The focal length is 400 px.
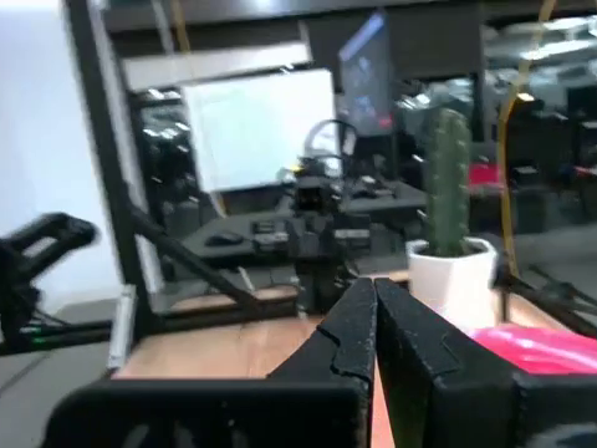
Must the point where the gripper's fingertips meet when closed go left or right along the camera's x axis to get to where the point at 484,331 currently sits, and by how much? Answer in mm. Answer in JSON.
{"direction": "right", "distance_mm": 124}

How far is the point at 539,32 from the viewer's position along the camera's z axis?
12.495ft

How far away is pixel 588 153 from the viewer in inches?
100.01

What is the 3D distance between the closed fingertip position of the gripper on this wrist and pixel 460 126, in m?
0.532

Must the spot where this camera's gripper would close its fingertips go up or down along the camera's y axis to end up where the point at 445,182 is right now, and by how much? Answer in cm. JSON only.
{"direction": "up", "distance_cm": 8.1}

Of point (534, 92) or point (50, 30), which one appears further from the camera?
point (534, 92)

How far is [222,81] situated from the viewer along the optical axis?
3500mm

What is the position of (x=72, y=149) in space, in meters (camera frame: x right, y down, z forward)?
(-1.844, -0.609, 3.509)

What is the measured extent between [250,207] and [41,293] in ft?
9.142

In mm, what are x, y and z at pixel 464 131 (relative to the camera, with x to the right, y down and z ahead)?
(243, -135, 570)

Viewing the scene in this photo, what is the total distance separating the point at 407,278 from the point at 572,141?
2.089 m

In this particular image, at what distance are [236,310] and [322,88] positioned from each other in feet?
9.815

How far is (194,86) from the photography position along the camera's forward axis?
3.524 metres

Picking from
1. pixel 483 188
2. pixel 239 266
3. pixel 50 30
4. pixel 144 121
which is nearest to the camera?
pixel 239 266

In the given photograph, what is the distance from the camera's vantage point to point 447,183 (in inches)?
23.06

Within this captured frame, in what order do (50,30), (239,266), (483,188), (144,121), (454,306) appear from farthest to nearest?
(144,121), (50,30), (483,188), (239,266), (454,306)

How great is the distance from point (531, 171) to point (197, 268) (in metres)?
2.259

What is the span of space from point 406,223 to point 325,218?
61.9cm

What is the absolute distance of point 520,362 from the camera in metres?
0.275

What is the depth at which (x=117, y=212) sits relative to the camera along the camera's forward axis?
78.1cm

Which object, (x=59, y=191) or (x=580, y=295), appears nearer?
(x=580, y=295)

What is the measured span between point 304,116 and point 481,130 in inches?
64.57

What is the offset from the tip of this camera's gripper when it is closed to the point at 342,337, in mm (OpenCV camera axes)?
(-14, 1, -37)

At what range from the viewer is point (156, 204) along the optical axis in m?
3.940

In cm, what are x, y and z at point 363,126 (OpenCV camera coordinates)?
(22.7, -33.5, 137.5)

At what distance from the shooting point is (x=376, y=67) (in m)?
1.170

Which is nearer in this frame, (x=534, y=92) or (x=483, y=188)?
(x=483, y=188)
